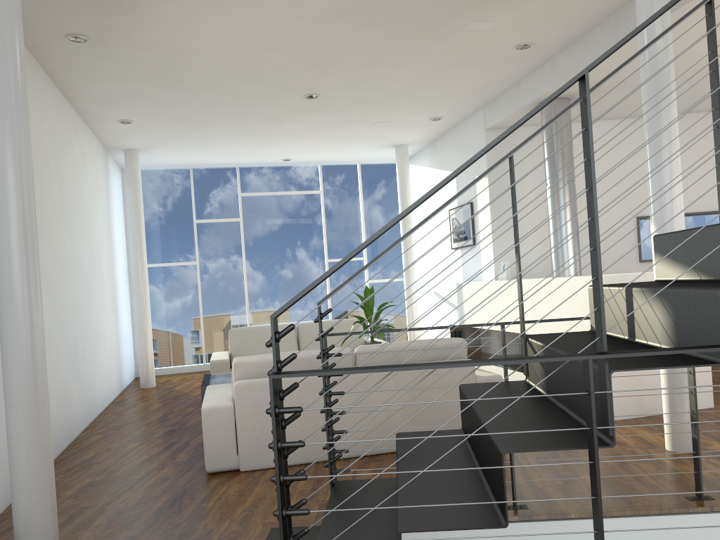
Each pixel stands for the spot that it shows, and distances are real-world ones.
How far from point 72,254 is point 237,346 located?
1.76 m

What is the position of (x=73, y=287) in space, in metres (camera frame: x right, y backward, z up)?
(-2.02, -4.40, -0.01)

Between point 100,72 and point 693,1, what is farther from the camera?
point 100,72

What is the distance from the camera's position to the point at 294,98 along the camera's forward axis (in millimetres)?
4949

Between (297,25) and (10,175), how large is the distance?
194cm

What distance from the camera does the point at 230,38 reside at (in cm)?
370

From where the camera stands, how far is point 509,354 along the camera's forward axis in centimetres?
479

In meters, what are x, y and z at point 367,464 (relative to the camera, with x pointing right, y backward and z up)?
(0.04, -3.09, -0.88)

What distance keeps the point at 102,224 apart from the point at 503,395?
4732 mm

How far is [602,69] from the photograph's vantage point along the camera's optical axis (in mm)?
4117

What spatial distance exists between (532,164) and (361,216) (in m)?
2.74

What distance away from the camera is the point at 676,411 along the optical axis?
2929mm

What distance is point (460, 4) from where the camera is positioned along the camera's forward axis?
11.4 ft

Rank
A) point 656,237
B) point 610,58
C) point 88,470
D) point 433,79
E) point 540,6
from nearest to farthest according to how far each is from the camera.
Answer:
point 656,237 → point 88,470 → point 540,6 → point 610,58 → point 433,79

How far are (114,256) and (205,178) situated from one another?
5.46 feet

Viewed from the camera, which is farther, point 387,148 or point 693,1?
point 387,148

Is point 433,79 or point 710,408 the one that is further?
point 433,79

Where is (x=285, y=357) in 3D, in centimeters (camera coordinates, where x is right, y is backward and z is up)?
(-39, -321, -37)

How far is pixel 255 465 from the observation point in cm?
311

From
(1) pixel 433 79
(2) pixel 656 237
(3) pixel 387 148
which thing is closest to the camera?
(2) pixel 656 237

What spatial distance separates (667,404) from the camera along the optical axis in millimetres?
2961

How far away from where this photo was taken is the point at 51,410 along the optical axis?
3.64 meters

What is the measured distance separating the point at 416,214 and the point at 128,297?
3500mm
